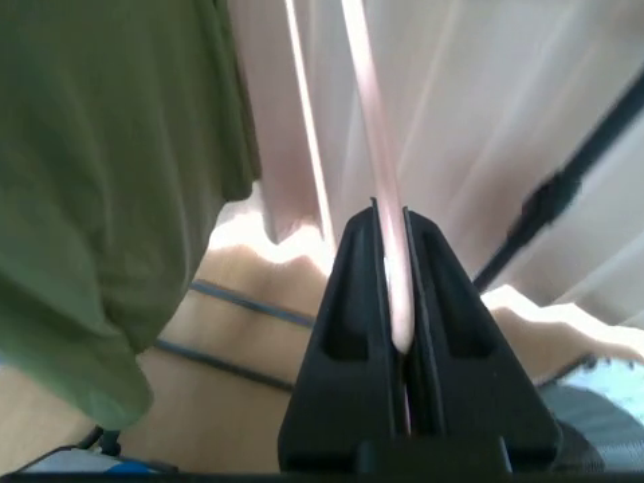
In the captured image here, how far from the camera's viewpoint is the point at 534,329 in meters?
1.085

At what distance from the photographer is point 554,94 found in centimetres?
57.5

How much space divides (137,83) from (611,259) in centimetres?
93.5

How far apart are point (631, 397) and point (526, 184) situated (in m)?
0.395

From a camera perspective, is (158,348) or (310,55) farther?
(158,348)

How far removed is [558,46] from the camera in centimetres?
51.0

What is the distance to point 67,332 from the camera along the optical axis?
1.335 ft

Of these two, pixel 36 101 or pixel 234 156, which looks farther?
pixel 234 156

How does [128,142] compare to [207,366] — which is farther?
[207,366]

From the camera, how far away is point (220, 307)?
1.029 meters

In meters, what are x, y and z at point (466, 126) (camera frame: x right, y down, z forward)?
(0.226, -0.179, 0.662)

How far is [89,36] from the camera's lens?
347mm

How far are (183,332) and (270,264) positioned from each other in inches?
9.75

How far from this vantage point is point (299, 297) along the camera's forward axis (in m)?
1.045

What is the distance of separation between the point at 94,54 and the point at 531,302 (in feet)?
3.631

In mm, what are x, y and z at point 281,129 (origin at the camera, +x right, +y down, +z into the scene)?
(-68, -191, 750)

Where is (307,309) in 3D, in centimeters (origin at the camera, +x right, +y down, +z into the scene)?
(-3.0, 16.0, 103.9)

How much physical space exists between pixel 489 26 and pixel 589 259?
63.3 cm

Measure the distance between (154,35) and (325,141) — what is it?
377 millimetres

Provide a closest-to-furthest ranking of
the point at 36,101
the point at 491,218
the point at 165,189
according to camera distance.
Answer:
1. the point at 36,101
2. the point at 165,189
3. the point at 491,218

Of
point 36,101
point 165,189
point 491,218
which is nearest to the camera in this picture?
point 36,101

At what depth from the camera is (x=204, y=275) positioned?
3.481 ft

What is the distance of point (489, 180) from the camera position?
76.9 cm
